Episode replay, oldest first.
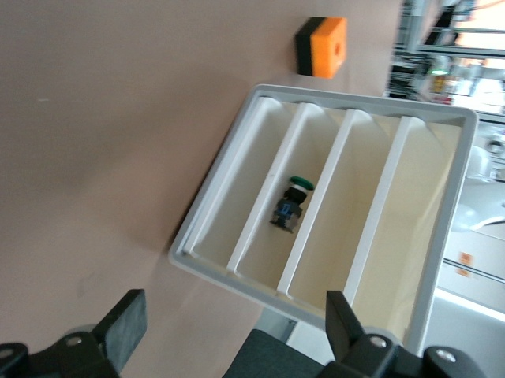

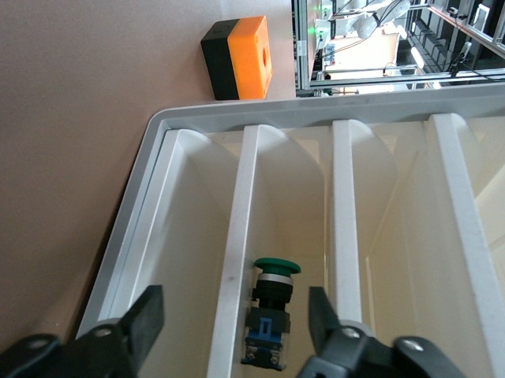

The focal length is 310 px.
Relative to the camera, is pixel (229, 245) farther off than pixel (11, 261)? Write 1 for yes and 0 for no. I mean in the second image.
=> 1
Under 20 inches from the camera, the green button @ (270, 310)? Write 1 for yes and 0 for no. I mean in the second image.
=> 1
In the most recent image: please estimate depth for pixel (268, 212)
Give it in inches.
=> Approximately 12.0 inches.
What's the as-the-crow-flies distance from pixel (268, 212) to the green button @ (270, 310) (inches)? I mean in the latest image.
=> Roughly 4.1 inches.
